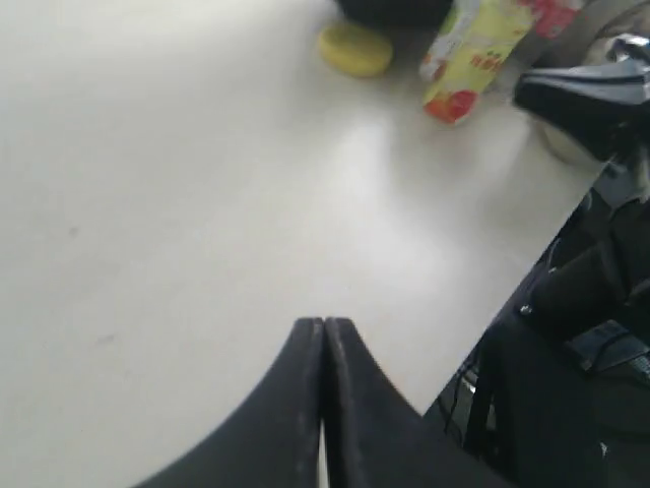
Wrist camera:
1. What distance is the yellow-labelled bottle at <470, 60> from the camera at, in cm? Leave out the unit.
57
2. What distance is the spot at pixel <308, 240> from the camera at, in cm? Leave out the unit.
49
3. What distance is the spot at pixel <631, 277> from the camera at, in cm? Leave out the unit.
39
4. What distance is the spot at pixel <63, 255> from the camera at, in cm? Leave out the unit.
41
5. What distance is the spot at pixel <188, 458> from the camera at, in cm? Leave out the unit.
6
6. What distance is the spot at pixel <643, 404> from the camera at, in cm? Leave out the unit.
48
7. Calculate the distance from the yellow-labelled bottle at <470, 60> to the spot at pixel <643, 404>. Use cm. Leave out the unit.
39
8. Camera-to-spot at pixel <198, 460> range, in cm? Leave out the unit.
6
